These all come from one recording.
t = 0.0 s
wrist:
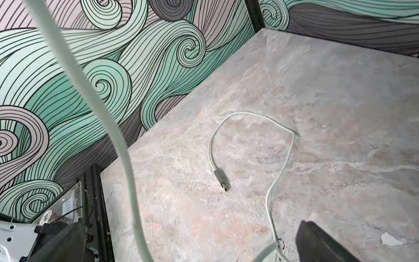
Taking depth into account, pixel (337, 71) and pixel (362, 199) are 278 mm apart.
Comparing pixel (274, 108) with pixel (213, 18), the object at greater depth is pixel (213, 18).
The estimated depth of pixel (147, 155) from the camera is 626 mm.
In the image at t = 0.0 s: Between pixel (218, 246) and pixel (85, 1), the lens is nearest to pixel (218, 246).
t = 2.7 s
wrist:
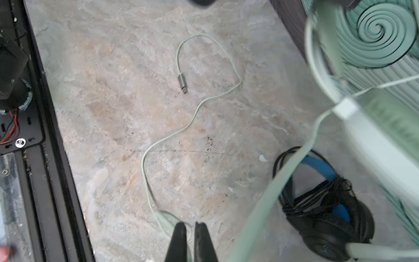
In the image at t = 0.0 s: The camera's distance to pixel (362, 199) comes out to 357 mm.
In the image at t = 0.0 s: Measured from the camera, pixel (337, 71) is 511 mm away.
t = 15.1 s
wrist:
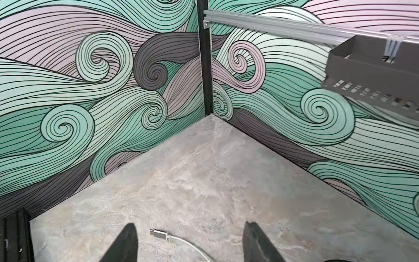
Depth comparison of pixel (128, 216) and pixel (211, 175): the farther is pixel (211, 175).
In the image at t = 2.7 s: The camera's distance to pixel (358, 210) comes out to 497 mm.
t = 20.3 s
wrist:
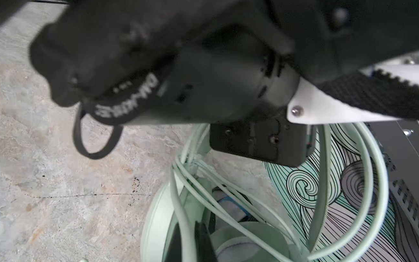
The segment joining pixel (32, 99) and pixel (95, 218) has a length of 259 mm.
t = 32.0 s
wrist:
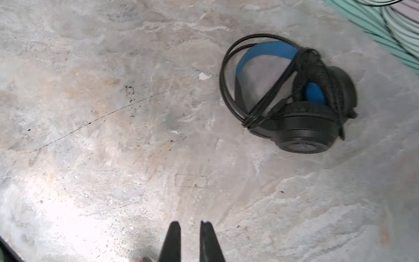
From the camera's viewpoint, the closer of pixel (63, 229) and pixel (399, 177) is pixel (63, 229).
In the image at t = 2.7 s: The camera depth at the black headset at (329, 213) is 480 mm.
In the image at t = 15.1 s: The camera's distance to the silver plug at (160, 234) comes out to 567 mm.
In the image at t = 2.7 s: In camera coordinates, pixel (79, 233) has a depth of 383 mm.
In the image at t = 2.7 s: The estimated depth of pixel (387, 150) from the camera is 176 mm.
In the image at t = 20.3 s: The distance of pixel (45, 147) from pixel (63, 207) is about 112 mm.
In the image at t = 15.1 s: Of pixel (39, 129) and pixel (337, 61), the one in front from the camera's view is pixel (337, 61).
